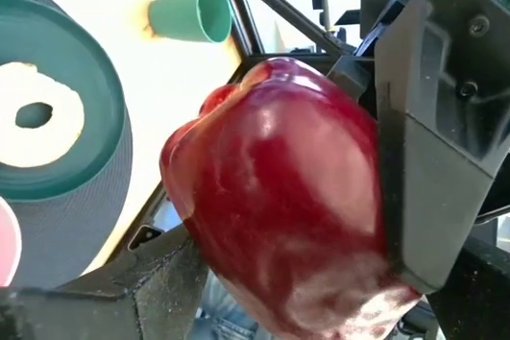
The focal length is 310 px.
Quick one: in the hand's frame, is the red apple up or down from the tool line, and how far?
Shift 1.0 inches up to line up.

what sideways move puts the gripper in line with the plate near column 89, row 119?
Roughly 9.5 inches to the left for the plate.

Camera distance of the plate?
14.7 inches from the camera.

